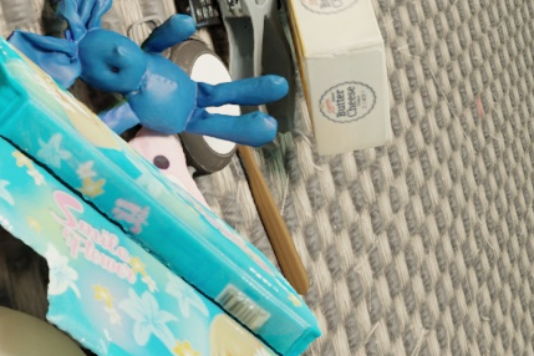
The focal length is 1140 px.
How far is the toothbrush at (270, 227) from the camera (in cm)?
86.1
